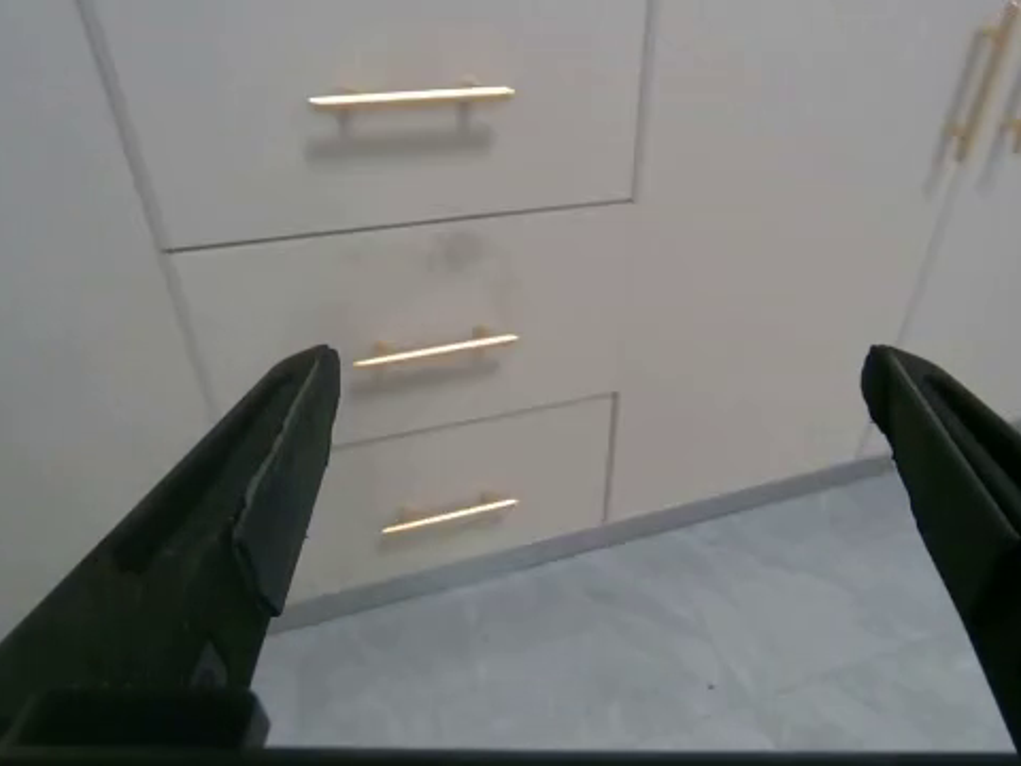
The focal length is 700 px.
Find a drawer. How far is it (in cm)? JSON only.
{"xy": [266, 169], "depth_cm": 54.1}
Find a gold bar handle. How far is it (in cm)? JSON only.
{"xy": [994, 32], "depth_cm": 70.3}
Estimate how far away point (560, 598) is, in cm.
92.0
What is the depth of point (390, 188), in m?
0.584
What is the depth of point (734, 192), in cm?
71.0
